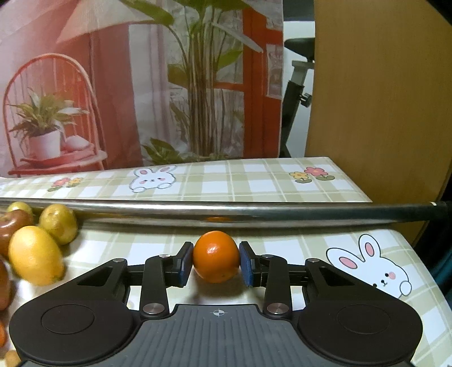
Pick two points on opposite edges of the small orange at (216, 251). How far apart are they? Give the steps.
True size ≈ 3.4 cm
Edges: (216, 230), (216, 283)
Size in pixels = 283 - 230 = 53 px
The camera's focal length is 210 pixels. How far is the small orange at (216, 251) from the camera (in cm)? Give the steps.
Distance from the camera = focal length × true size / size in pixels = 210 × 3.4 / 53 = 13.5 cm
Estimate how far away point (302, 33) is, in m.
0.743
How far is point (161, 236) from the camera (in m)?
0.209
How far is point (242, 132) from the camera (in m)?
0.540
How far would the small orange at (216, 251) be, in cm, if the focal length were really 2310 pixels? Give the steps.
Distance from the camera = focal length × true size / size in pixels = 2310 × 3.4 / 53 = 148.2 cm
